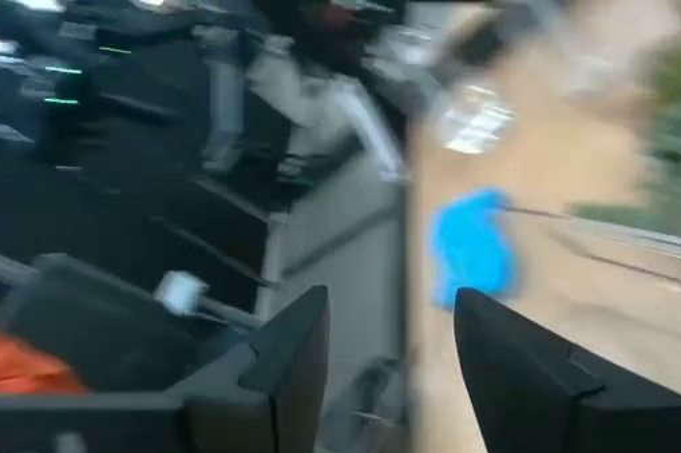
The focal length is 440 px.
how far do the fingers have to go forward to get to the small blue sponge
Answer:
25.2 centimetres
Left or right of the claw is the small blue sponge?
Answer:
Right
